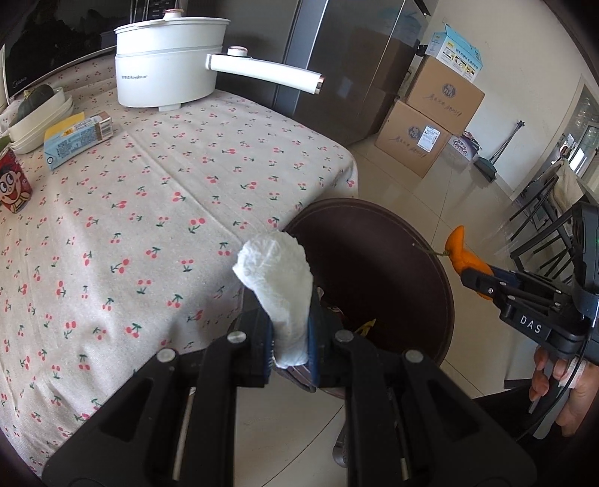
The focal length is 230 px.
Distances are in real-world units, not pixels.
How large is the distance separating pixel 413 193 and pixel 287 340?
3.378 feet

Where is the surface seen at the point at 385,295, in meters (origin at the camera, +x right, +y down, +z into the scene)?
(0.172, 0.106, 0.378)

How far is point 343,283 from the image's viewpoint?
1.479 feet

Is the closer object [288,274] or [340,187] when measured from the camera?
[288,274]

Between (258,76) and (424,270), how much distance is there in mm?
408

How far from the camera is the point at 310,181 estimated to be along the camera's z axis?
26.7 centimetres

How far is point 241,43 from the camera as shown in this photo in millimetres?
449

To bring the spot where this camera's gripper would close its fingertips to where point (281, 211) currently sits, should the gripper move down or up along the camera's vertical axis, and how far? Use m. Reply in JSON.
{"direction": "up", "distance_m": 0.058}

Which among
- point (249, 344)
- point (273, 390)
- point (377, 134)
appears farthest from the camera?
point (377, 134)

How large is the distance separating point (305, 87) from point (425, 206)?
2.702 ft

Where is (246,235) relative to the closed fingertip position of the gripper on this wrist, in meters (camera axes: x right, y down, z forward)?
(-0.037, -0.035, 0.066)

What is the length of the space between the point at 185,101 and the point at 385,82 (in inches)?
32.57

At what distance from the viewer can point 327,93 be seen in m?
0.522

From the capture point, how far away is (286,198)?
239 millimetres

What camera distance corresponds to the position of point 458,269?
0.589ft

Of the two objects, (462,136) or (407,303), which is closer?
(407,303)

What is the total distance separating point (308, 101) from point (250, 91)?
0.535ft

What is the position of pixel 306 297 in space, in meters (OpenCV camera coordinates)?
(0.008, 0.029, 0.104)

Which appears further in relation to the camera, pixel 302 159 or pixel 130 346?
pixel 302 159

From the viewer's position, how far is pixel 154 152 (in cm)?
24.7

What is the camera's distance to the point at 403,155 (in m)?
1.038

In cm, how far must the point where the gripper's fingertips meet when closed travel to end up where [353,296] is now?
35.8

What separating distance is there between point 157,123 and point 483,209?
1.748 meters

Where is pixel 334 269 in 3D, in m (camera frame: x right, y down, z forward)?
(0.085, 0.065, 0.430)

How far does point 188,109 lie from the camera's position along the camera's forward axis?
343 mm

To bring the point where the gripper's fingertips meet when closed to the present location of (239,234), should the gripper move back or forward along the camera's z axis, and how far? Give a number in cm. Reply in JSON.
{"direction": "forward", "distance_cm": 6.5}

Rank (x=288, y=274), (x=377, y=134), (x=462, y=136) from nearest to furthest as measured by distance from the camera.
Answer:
1. (x=288, y=274)
2. (x=377, y=134)
3. (x=462, y=136)
